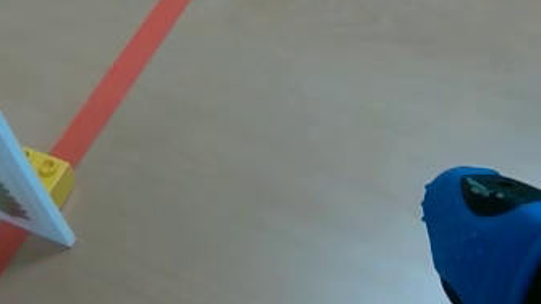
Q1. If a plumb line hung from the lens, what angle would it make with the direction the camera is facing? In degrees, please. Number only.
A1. 31

